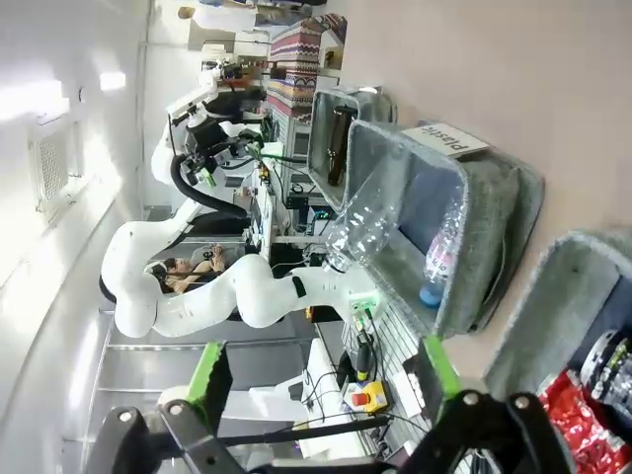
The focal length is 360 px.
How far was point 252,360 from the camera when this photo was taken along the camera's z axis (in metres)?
3.781

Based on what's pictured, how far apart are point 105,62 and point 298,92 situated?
2.495 m

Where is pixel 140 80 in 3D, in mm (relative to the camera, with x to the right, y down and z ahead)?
(-2368, -2200, 4068)

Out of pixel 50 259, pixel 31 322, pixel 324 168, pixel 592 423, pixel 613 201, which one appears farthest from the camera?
pixel 50 259

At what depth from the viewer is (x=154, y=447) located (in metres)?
0.088

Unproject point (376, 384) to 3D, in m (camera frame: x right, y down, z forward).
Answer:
(0.164, 0.384, 0.913)

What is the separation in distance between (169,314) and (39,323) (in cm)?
199.7

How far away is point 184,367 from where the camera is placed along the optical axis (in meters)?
3.246

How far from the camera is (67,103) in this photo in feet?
7.413

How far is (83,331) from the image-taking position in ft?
9.281

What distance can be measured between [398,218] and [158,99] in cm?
480.7

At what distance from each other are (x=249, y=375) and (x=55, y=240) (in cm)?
237.1

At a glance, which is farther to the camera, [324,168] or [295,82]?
[295,82]

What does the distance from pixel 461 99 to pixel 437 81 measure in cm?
7.0

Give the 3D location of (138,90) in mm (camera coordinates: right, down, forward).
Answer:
(-2366, -2042, 4052)

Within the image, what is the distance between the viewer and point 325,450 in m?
1.085

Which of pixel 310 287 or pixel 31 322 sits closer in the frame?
pixel 310 287

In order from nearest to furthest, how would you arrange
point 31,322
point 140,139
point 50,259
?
point 31,322 → point 50,259 → point 140,139

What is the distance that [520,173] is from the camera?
334 millimetres

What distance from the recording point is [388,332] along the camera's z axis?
0.917 m

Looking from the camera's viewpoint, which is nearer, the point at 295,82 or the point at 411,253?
the point at 411,253

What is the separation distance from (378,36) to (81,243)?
313.6cm

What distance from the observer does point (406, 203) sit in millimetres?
579
